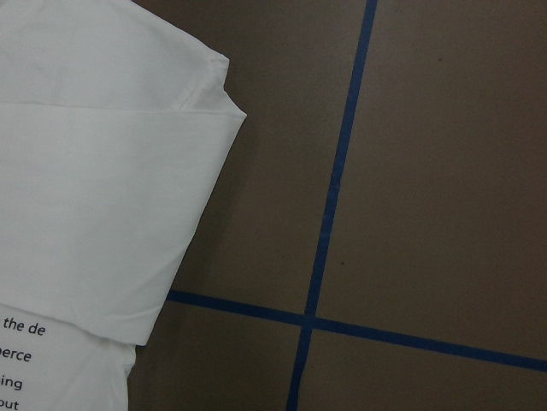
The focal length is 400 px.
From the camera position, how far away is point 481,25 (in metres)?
0.38

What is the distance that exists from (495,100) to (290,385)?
0.33 metres

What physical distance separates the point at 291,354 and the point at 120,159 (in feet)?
0.76

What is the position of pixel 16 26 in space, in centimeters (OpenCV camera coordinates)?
(-23.8, -16.4, 36.2)

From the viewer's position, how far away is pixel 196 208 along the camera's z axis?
0.34 meters

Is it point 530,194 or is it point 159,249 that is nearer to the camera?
point 159,249

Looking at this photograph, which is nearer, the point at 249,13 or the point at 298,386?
the point at 298,386

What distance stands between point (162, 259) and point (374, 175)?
20.4 centimetres

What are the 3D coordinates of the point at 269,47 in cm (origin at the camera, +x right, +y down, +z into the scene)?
(-0.5, -14.7, 37.2)

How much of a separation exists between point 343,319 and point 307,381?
6.2 cm

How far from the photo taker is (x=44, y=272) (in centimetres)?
34.0

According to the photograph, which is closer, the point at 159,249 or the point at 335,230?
the point at 159,249

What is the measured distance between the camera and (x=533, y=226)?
368mm

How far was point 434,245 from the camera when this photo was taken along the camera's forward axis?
1.190 ft

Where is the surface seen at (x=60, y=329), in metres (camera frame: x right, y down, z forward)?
(-0.182, 0.106, 0.335)

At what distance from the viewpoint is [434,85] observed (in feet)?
1.23

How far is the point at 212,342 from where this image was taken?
347 mm

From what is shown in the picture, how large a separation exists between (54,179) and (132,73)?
11.8cm

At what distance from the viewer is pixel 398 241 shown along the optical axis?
36.2cm

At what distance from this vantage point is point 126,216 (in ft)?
1.13

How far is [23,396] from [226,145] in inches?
10.74
